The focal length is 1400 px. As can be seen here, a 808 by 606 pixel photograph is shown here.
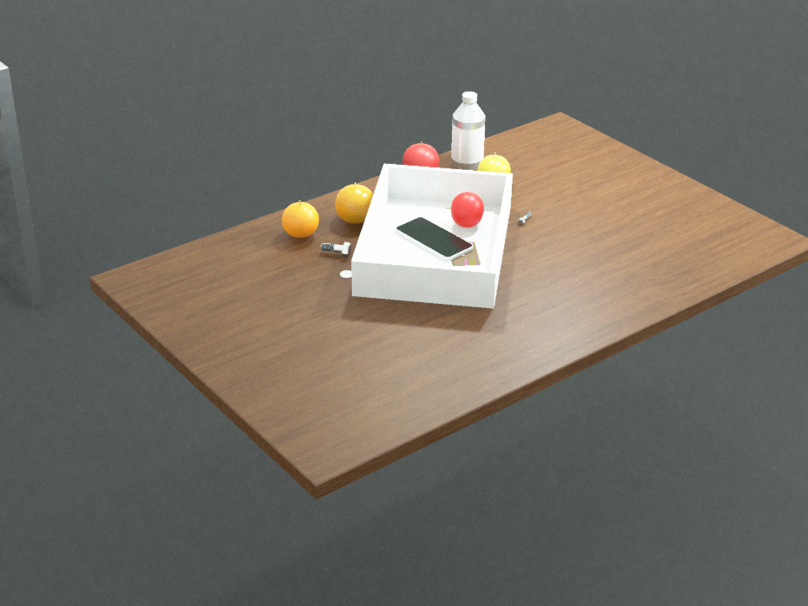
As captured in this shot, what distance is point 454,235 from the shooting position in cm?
272.0

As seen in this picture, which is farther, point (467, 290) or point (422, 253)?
point (422, 253)

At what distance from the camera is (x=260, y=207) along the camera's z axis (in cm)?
455.3

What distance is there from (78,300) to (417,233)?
167.7cm

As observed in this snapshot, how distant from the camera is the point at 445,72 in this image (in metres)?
5.460

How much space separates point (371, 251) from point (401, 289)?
178 millimetres

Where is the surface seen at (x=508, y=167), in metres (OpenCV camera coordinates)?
(0.216, -0.280, 2.887)

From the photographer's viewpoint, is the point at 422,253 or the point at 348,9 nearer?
the point at 422,253

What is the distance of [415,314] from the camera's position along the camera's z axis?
2509 mm

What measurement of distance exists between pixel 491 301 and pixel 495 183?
37.3 centimetres

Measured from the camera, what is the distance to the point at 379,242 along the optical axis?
271.1 cm

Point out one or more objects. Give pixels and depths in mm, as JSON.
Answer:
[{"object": "bottle", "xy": [468, 134], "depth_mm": 2925}, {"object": "phone", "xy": [433, 238], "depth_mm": 2708}]

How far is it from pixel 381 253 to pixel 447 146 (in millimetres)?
2313

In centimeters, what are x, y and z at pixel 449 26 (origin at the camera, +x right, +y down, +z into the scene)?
(19.2, -115.6, 585.4)

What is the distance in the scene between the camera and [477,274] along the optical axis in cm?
249.3

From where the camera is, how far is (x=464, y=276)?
2.499 metres

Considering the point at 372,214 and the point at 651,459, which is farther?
the point at 651,459

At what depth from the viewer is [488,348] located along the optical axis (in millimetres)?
2424
